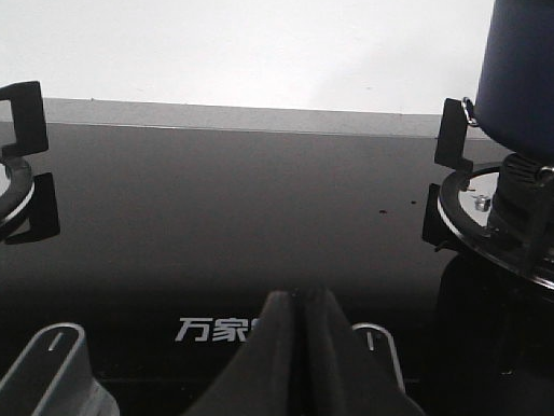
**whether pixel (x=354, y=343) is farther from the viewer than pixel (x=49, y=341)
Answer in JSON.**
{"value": false}

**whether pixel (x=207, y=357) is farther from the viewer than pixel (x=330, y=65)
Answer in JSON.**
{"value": false}

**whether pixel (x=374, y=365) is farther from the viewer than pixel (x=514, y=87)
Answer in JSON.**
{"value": false}

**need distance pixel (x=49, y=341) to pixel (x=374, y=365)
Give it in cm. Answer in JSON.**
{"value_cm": 12}

